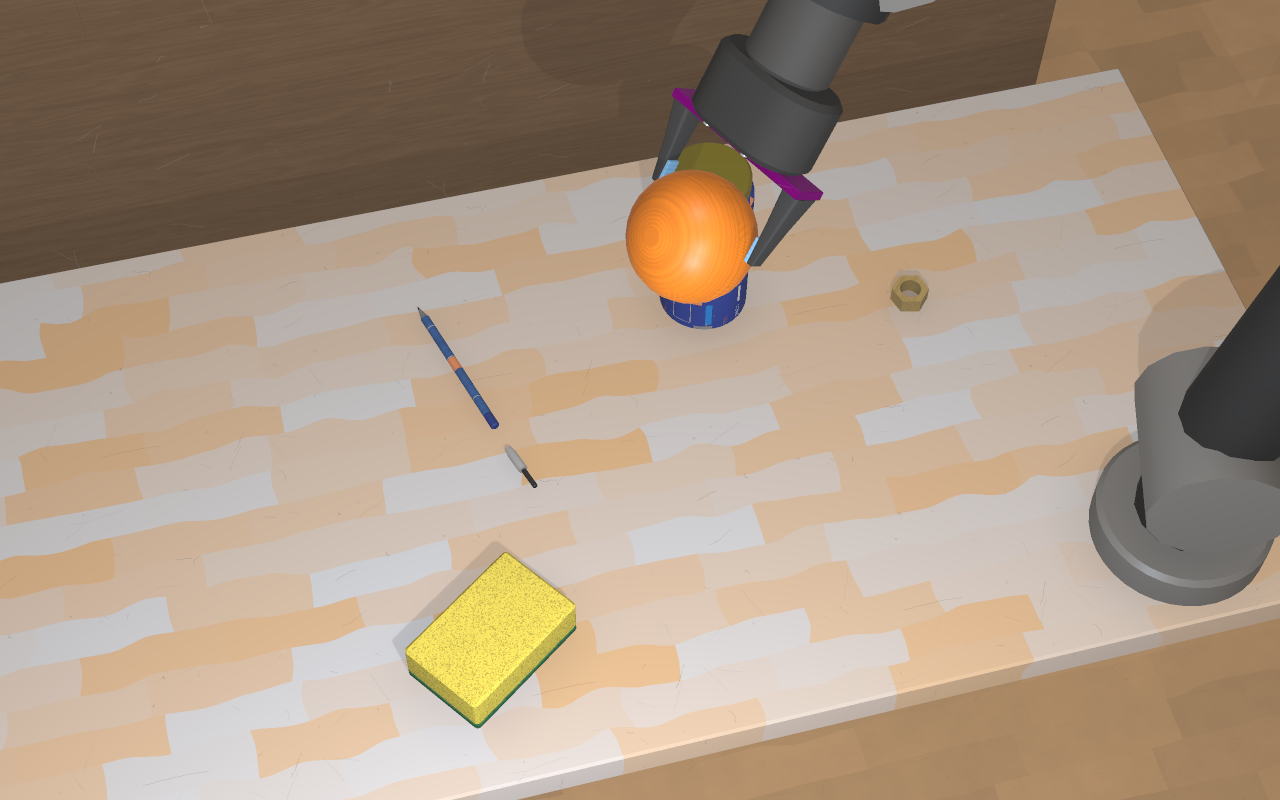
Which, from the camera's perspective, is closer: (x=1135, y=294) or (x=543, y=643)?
(x=543, y=643)

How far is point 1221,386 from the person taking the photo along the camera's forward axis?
131.1 cm

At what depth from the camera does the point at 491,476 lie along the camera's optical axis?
4.960 ft

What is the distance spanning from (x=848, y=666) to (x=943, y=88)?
0.73 m

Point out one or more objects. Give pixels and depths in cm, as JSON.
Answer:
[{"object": "nut", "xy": [911, 286], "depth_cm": 160.8}, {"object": "sponge", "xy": [491, 639], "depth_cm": 139.5}]

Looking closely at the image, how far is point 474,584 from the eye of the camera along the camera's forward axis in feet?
4.66

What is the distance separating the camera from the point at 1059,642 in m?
1.44

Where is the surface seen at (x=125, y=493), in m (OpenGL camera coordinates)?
(-0.384, -0.070, -1.501)

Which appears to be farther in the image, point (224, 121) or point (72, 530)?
point (224, 121)

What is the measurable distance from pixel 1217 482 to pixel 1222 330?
293mm

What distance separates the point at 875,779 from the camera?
2.08 m

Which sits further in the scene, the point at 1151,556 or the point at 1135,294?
the point at 1135,294

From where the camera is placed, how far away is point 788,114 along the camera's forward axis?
115.0cm

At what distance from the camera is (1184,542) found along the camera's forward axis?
139.9 centimetres

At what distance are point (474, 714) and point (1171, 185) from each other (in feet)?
2.44

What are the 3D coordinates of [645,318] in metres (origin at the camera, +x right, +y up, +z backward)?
(0.004, 0.065, -1.595)

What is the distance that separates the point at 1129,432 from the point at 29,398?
0.84m

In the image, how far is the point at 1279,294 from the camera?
4.071 ft
